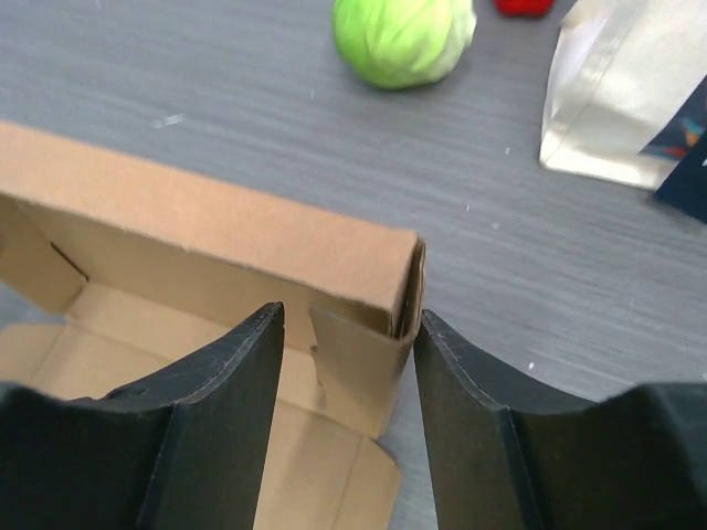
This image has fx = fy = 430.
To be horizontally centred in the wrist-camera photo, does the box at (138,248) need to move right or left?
right
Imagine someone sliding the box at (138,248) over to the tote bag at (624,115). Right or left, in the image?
right
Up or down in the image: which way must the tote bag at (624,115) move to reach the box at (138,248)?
down
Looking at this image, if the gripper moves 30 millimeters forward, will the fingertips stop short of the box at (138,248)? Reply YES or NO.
YES
